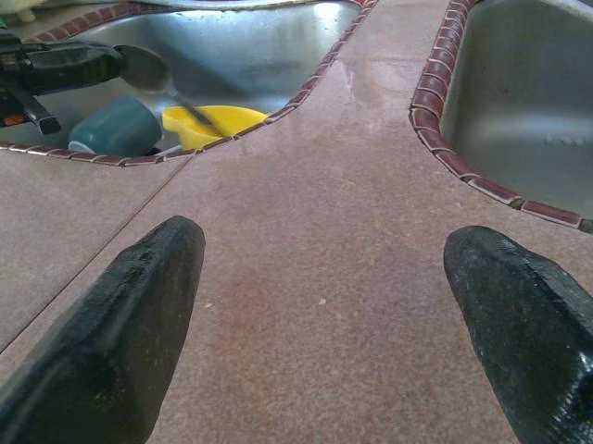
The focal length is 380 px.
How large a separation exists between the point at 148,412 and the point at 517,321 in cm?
7.1

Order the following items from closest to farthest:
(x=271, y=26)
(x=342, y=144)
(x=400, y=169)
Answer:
1. (x=400, y=169)
2. (x=342, y=144)
3. (x=271, y=26)

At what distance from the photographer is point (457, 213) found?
135mm

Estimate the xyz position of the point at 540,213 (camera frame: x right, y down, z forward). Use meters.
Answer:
(0.085, -0.001, 0.129)

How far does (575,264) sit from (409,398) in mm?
67

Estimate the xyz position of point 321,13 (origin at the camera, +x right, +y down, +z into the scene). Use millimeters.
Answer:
(30, -227, 415)

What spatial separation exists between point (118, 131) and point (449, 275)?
1.528ft

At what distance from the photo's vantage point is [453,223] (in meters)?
0.132

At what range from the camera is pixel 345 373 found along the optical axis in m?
0.100

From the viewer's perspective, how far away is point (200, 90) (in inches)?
21.75

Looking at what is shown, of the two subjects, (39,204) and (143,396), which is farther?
(39,204)

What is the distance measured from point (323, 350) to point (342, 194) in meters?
0.068

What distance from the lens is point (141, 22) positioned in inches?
20.43

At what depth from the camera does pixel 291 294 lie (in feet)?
0.398

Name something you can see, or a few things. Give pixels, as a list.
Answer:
- spoon (147, 70)

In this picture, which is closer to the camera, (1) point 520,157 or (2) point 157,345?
(2) point 157,345

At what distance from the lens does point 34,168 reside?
0.711 ft

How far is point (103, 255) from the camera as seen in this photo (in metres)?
0.150
